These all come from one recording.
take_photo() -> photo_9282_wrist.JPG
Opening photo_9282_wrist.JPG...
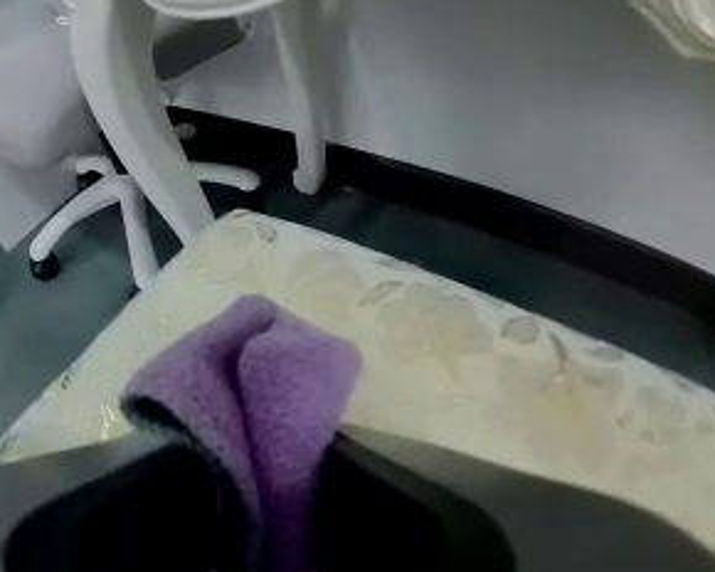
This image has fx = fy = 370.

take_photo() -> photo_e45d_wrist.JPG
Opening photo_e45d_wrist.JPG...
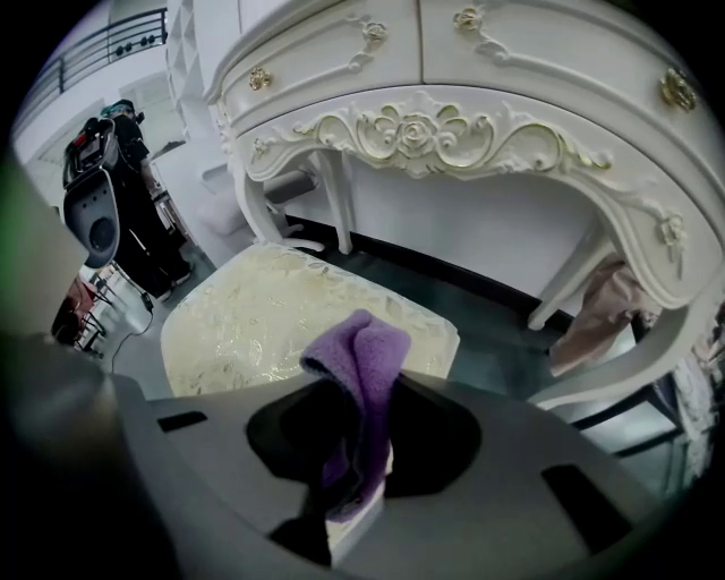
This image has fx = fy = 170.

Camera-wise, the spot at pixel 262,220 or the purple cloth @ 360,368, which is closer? the purple cloth @ 360,368
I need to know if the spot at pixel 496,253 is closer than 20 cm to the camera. no
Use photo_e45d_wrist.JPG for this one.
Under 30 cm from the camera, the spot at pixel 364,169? no
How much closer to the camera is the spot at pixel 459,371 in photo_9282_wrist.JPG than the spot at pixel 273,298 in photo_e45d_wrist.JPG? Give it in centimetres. 3.0 cm
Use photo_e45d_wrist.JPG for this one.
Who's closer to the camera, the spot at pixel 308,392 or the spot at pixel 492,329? the spot at pixel 308,392
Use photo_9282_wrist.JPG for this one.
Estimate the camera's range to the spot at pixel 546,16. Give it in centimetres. 43.4 cm
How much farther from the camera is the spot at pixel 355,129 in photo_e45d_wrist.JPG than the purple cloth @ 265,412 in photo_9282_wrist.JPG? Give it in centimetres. 5.0 cm
